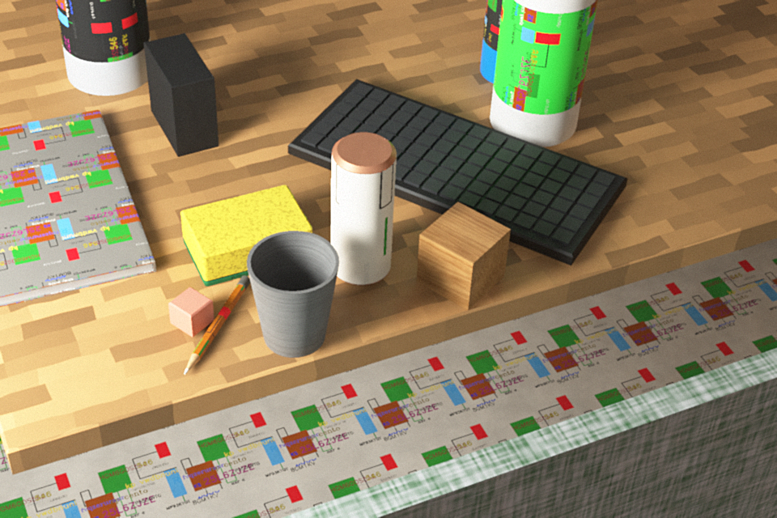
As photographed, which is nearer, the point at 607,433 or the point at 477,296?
the point at 607,433

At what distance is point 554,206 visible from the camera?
1220mm

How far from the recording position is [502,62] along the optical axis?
1275mm

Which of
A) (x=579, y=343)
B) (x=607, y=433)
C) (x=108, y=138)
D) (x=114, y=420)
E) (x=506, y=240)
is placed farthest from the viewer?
(x=579, y=343)

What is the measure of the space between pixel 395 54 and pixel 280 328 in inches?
18.05

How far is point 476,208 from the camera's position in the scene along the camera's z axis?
1219 millimetres

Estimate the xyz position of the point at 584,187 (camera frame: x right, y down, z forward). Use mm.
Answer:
(184, -67, 1244)

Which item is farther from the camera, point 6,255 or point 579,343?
point 579,343

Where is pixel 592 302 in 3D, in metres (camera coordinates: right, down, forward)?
(0.385, 0.082, 2.506)

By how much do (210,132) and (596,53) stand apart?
440 mm

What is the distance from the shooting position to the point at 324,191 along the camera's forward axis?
4.103 feet

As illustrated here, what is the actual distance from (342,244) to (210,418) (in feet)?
3.943

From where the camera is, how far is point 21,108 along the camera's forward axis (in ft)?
4.353

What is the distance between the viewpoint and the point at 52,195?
1.215 metres

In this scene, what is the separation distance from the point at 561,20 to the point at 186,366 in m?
0.463

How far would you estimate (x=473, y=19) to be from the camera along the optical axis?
147.5cm

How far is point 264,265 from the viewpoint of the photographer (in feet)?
3.552
